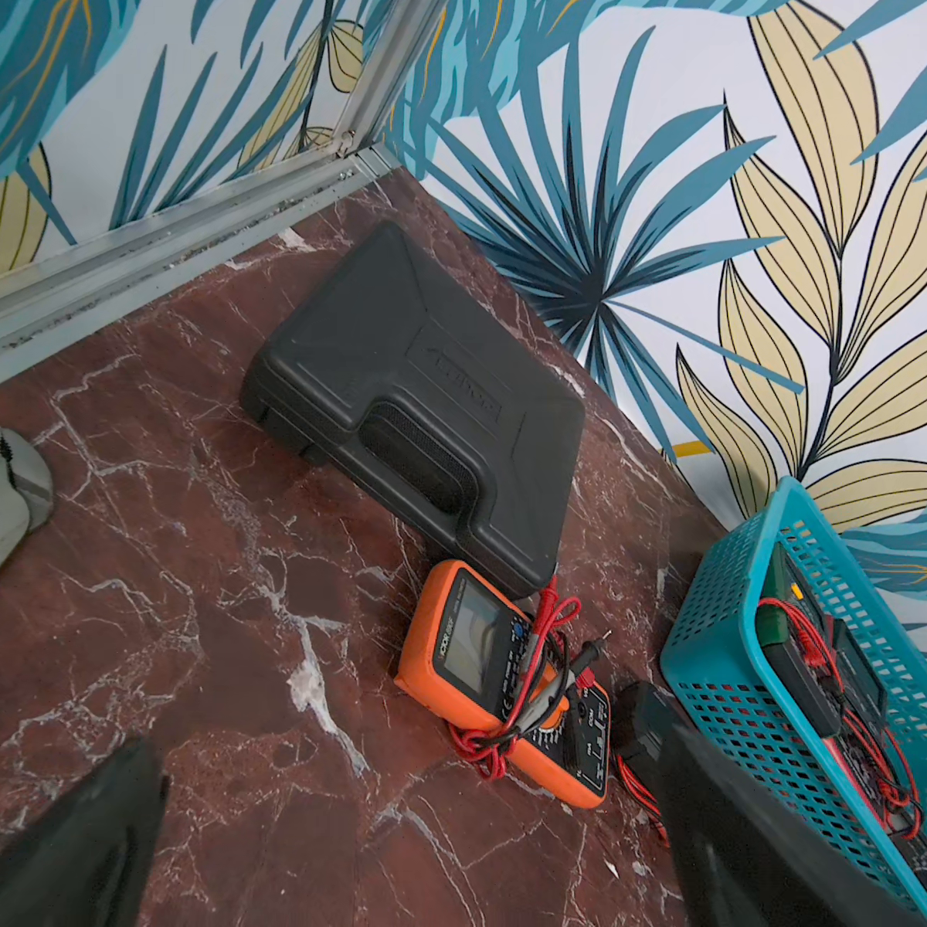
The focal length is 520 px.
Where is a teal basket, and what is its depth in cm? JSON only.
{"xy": [718, 674], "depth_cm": 40.4}
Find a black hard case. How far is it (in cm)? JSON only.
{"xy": [389, 381], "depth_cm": 33.3}
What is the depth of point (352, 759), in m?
0.291
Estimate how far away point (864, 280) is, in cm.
47.2
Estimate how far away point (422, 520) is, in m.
0.335
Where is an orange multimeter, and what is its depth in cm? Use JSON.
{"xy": [461, 667], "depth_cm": 30.0}
